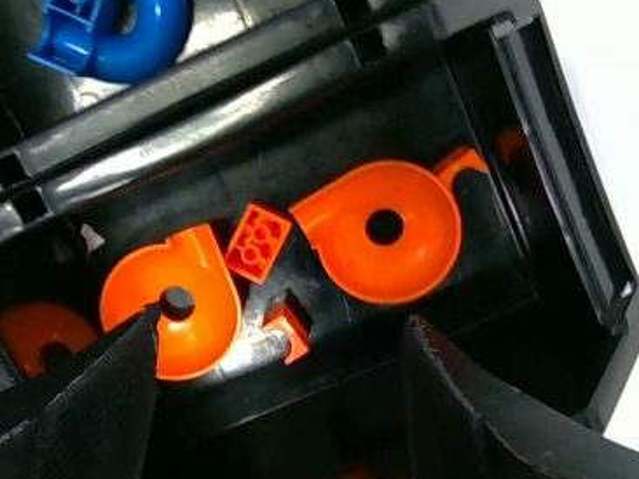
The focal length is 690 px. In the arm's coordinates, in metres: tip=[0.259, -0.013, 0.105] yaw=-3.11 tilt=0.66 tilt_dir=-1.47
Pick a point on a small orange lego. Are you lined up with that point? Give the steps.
Small orange lego: pixel (262, 231)
Spot straight below the gripper: (303, 236)
Gap right in the picture: about -0.014 m
Gap up in the picture: about 0.002 m
Picture right, in the arm's axes = (cos(yaw), sin(yaw)) = (cos(-3.11), sin(-3.11)) = (-1.000, -0.032)
Picture up, in the arm's axes = (-sin(yaw), cos(yaw)) = (0.032, -1.000)
Move = gap right * picture right + gap up * picture up = -0.014 * (-1.000, -0.032) + 0.002 * (0.032, -1.000) = (0.014, -0.002) m
New position = tip + move = (0.259, -0.013) + (0.014, -0.002) = (0.273, -0.015) m
Distance to move = sqrt(0.014^2 + (-0.002)^2) = 0.014 m
Lined up (within 0.02 m)? 0.014 < 0.02, so yes
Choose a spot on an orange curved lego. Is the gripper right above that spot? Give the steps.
Orange curved lego: pixel (196, 336)
Spot straight below the gripper: (303, 236)
Gap right in the picture: about -0.036 m
Gap up in the picture: about -0.034 m
Picture right, in the arm's axes = (cos(yaw), sin(yaw)) = (cos(-3.11), sin(-3.11)) = (-1.000, -0.032)
Picture up, in the arm's axes = (-sin(yaw), cos(yaw)) = (0.032, -1.000)
Move = gap right * picture right + gap up * picture up = -0.036 * (-1.000, -0.032) + (-0.034) * (0.032, -1.000) = (0.035, 0.035) m
New position = tip + move = (0.259, -0.013) + (0.035, 0.035) = (0.294, 0.022) m
Distance to move = sqrt(0.035^2 + 0.035^2) = 0.049 m
Lined up (within 0.02 m)? 0.049 >= 0.02, so no
